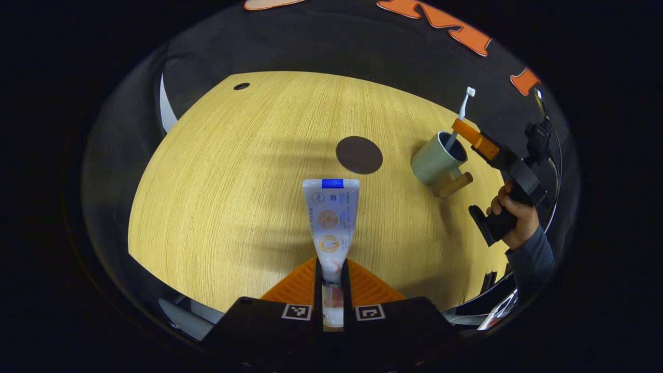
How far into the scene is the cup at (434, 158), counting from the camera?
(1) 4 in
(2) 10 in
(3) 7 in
2
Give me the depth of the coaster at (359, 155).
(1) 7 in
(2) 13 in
2
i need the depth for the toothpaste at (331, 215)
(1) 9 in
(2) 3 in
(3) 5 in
3
